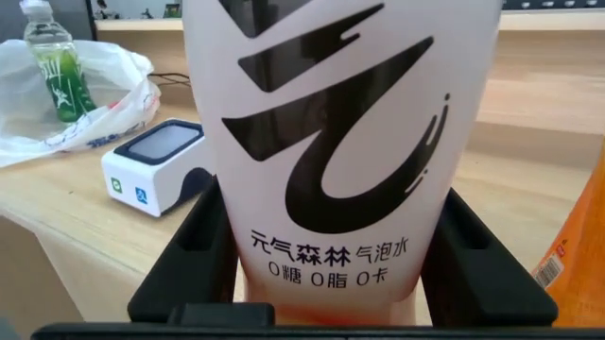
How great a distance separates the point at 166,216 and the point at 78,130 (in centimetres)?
28.7

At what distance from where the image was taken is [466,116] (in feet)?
0.210

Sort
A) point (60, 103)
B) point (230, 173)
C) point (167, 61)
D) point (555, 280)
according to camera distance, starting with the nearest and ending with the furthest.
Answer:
point (230, 173), point (555, 280), point (60, 103), point (167, 61)

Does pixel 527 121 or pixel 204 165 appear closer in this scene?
pixel 204 165

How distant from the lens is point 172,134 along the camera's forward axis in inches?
14.85

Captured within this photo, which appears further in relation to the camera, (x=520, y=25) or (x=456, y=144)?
(x=520, y=25)

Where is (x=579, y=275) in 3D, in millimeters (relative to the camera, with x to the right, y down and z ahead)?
(151, 57, 167)

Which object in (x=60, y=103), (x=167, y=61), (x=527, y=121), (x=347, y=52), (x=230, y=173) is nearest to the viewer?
(x=347, y=52)

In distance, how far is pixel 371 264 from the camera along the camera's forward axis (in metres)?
0.076

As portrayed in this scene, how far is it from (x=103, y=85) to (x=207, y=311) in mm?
739

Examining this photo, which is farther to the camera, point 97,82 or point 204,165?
point 97,82

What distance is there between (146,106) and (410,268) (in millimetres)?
594

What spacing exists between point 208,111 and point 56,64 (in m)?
0.667

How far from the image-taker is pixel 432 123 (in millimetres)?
60

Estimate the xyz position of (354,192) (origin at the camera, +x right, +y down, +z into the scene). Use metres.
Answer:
(0.011, 0.005, 0.065)

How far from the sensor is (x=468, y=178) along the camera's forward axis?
0.385 metres

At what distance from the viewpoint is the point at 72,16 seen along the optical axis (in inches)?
29.64

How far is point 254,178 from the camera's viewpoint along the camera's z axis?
0.068m

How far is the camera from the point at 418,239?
0.259 ft

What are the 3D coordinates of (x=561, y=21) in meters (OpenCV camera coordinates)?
(0.320, -0.183, 0.378)

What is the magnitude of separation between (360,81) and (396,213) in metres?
0.032

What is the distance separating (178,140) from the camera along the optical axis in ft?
1.187

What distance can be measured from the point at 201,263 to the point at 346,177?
1.65 inches
